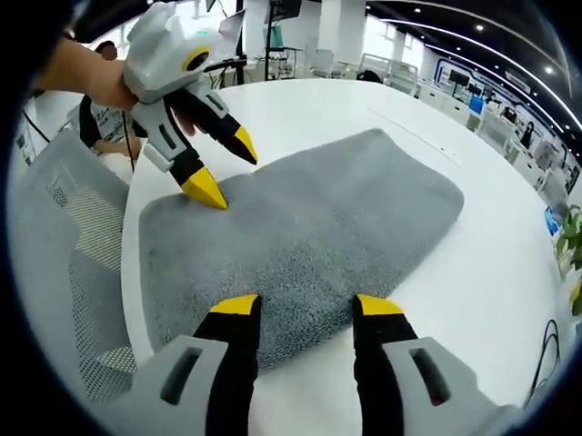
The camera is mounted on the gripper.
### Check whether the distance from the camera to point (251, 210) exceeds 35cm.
nope

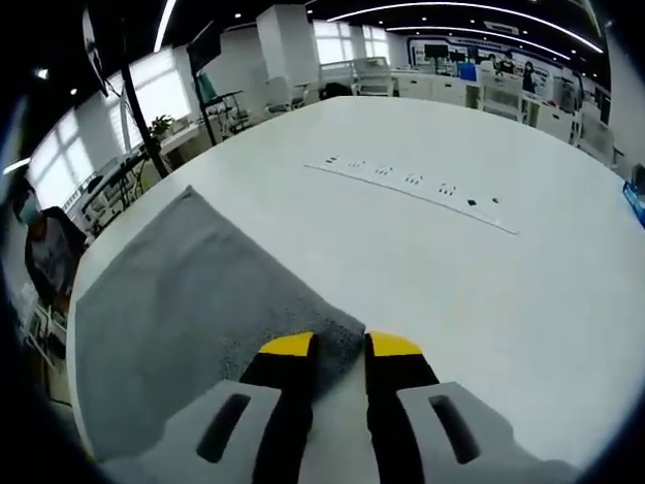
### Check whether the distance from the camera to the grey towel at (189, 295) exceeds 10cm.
yep

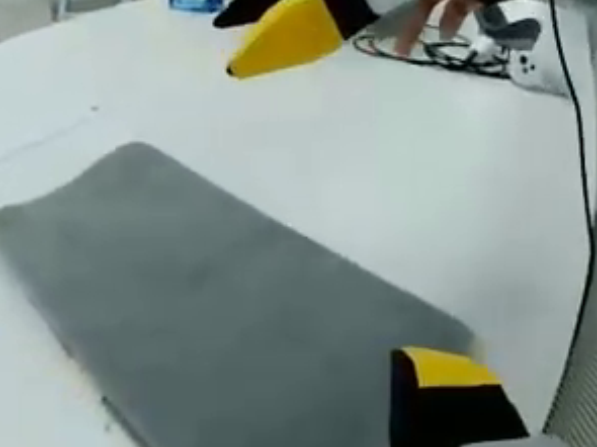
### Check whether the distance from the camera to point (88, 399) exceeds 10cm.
yep

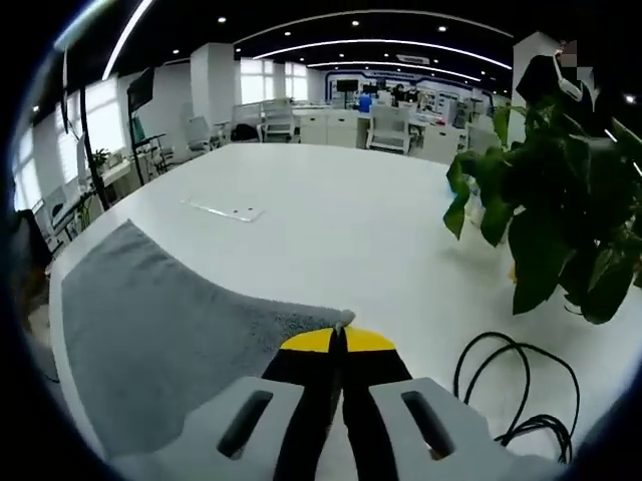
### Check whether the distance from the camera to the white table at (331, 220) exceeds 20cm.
yep

